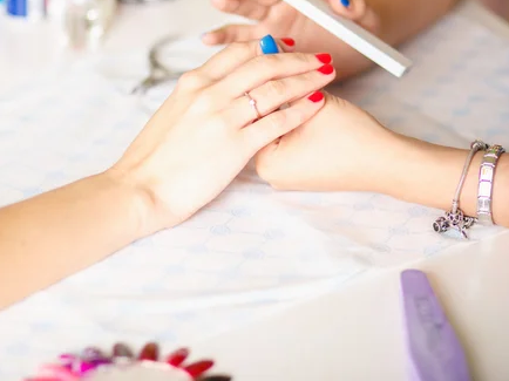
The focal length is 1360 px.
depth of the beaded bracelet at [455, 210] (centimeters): 91
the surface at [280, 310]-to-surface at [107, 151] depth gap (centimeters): 14
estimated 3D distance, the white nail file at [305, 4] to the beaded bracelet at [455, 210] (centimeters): 17
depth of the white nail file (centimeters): 92
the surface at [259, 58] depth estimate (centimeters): 92
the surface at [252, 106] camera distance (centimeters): 91
